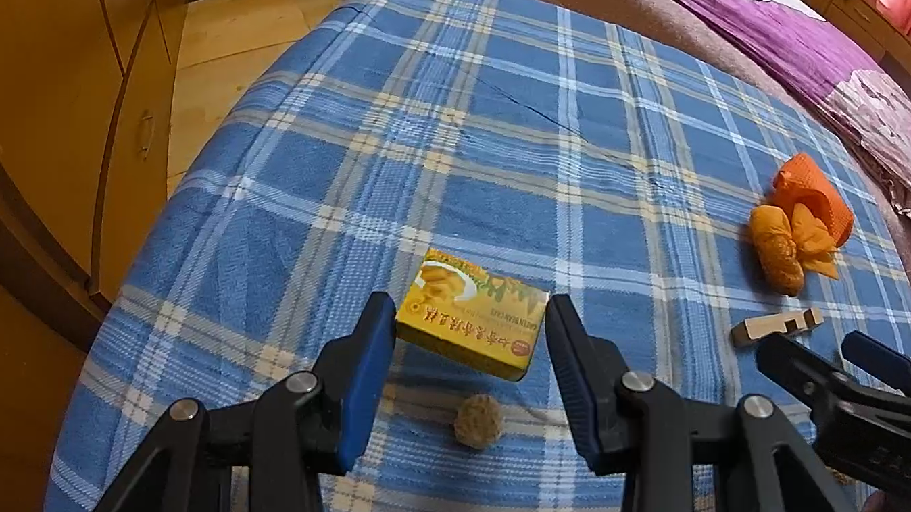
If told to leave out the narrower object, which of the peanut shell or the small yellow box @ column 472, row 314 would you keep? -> The small yellow box
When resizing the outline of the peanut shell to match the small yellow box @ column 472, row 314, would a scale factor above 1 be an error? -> No
